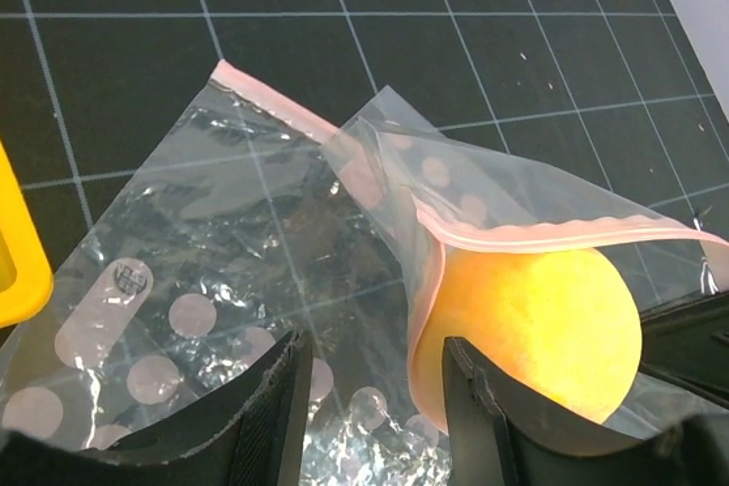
**Question:** Taking max over x of the image's centre point and the pink zipper strip located at (545, 237), which would be picked, the centre or the object?
**Answer:** the object

**Question:** A crop window starts centred on the image; to move it farther from the pink zipper strip located at (545, 237), should it slide left or right?
**Answer:** left

